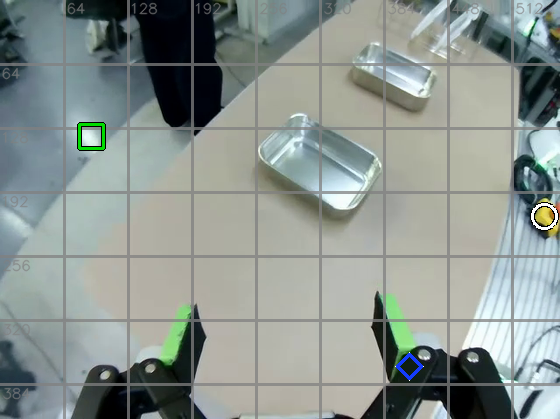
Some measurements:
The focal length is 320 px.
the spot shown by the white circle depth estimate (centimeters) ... 62.8
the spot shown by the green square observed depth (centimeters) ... 173.0
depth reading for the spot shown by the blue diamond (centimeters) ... 8.7
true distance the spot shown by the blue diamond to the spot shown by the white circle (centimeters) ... 84.9
